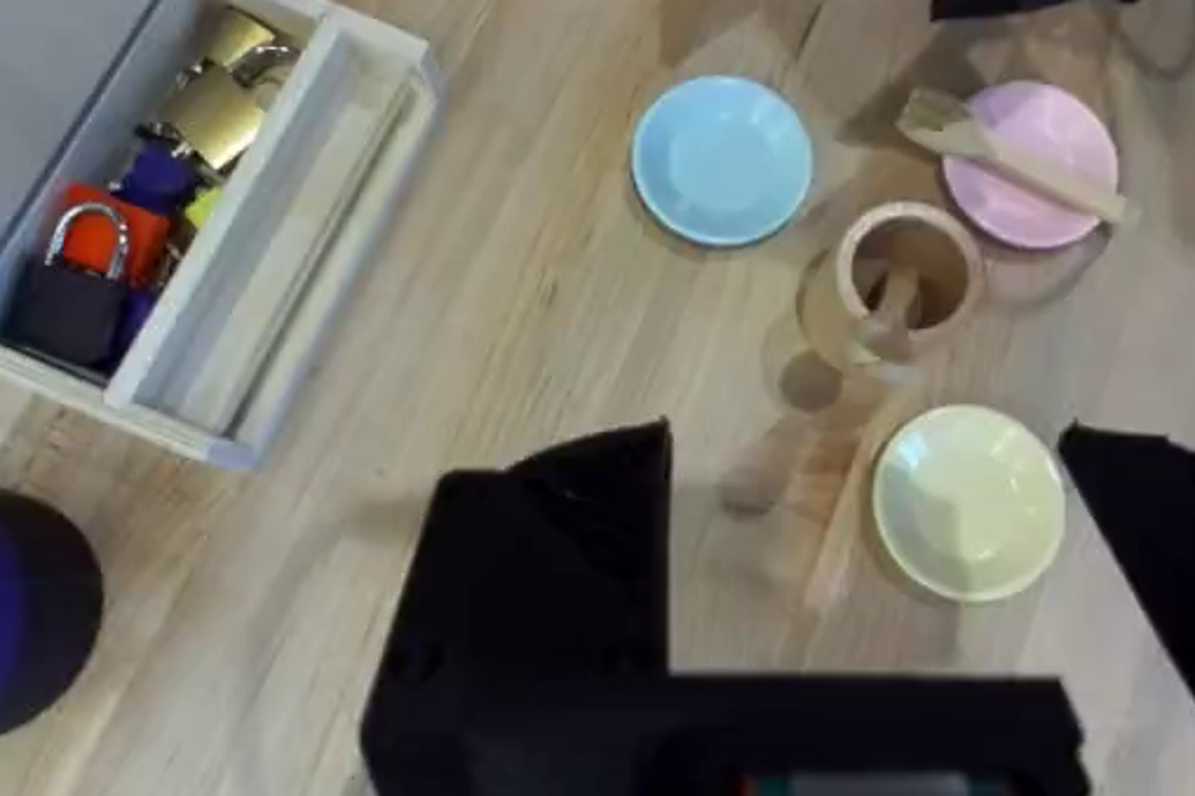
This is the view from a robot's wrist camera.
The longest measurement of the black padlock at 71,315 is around 0.060m.
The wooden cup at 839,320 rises 0.062m from the table.
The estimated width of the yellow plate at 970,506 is 0.079m.
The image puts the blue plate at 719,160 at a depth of 0.379m.
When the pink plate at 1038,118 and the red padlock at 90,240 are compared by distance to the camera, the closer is the red padlock.
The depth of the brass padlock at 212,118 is 0.344m.
